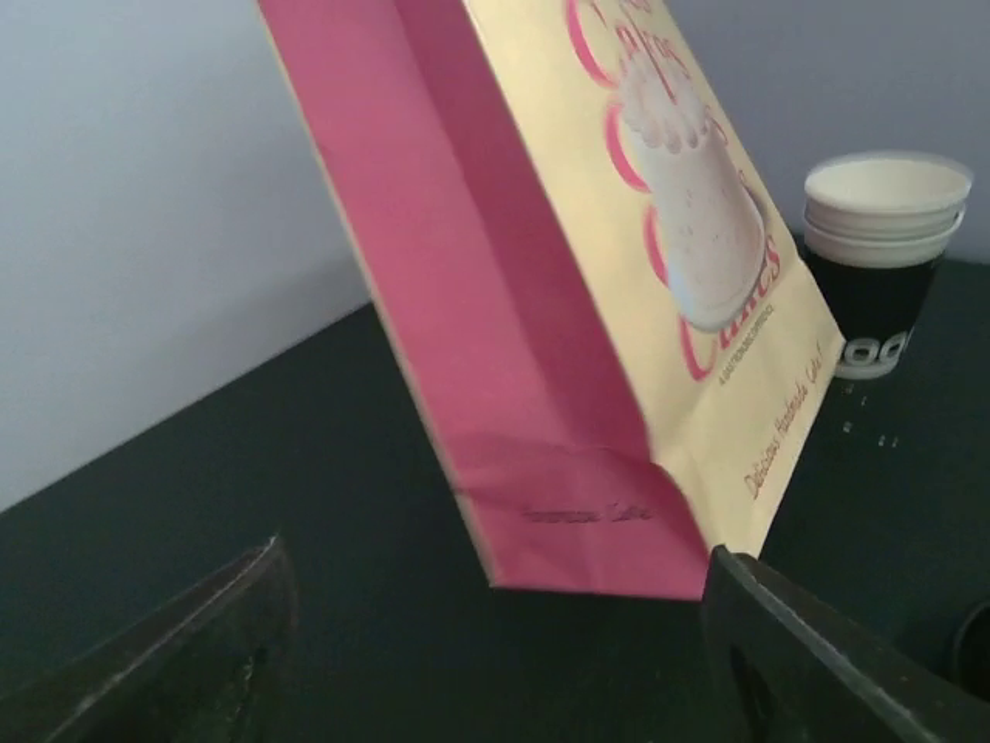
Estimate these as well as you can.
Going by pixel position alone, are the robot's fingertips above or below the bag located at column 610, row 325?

below

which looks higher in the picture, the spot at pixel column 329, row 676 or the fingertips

the fingertips

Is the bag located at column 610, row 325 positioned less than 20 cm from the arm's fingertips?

yes

